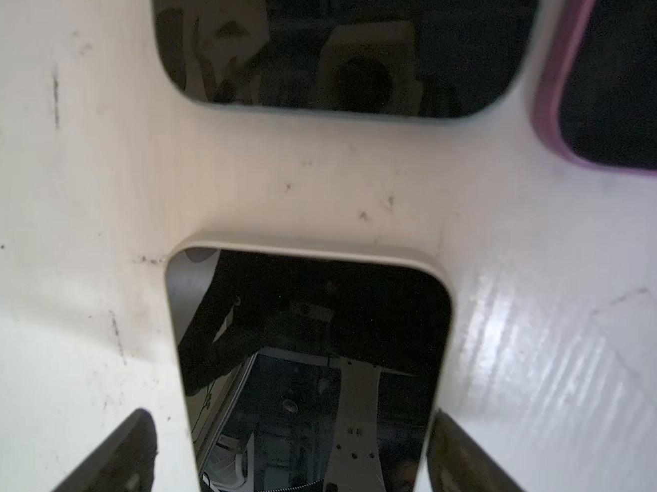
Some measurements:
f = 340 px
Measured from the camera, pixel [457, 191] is 7.9 centimetres away.
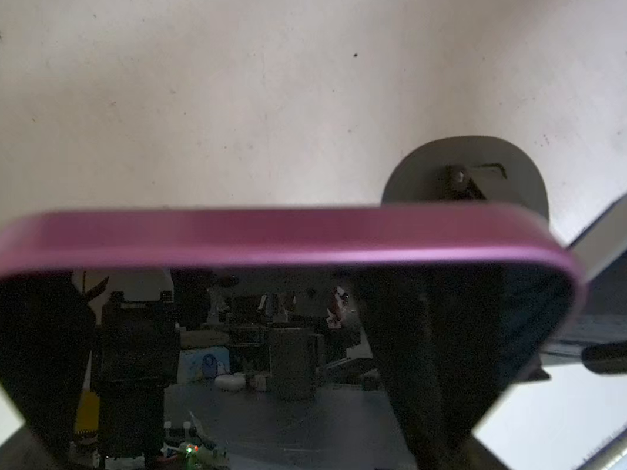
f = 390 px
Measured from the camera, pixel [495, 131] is 19.9 centimetres away.
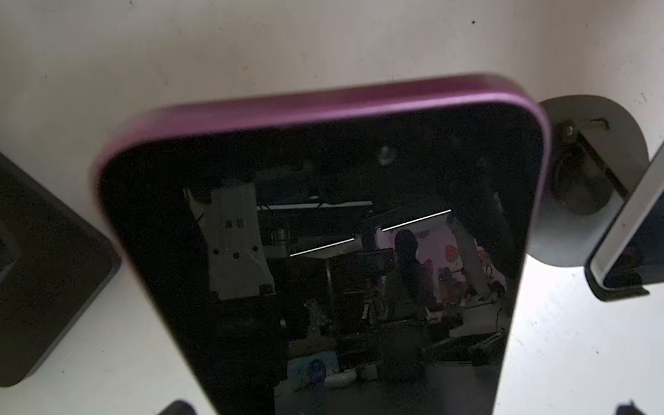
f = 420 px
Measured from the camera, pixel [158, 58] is 20.2 centimetres away.
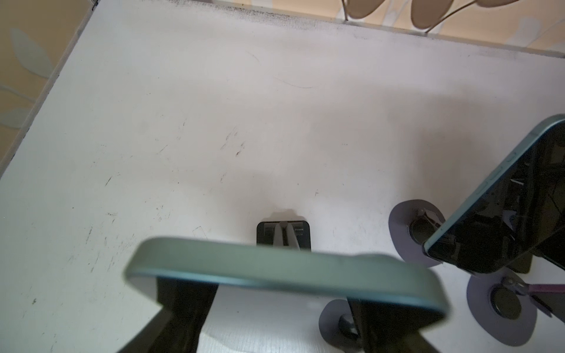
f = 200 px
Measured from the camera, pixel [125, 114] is 30.5 centimetres away.
